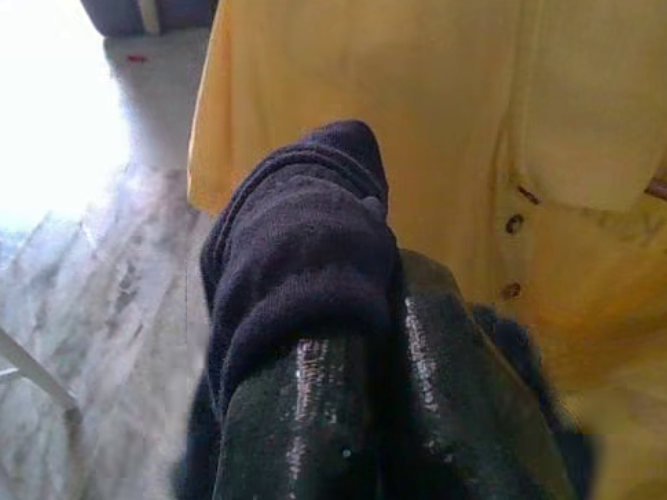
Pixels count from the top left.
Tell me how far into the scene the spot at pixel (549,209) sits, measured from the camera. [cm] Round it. 28
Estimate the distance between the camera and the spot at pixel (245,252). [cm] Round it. 7
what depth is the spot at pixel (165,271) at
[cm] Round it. 100
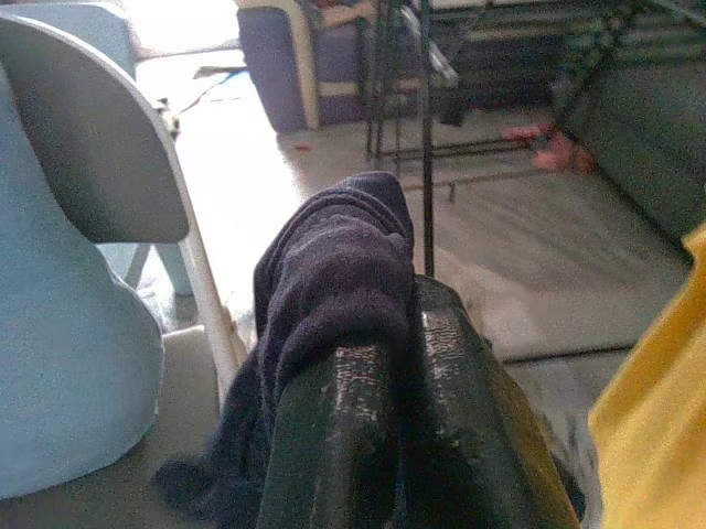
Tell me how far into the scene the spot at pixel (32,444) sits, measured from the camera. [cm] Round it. 35
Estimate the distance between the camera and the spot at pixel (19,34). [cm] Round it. 31
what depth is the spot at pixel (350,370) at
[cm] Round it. 6
